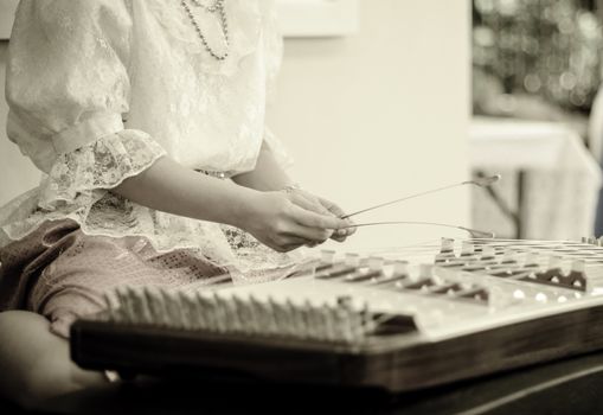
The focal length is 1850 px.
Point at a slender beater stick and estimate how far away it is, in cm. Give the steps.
Position in the image: (475, 183)
Endpoints: (341, 216), (500, 176)
Size in pixels = √((500 - 341)² + (216 - 176)²) = 164 px
True size ≈ 23.0 cm
Distance from the camera = focal length × true size / size in pixels = 1850 × 23.0 / 164 = 259.5 cm
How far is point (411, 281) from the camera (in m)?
2.25
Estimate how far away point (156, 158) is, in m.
2.53
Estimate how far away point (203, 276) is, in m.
2.60
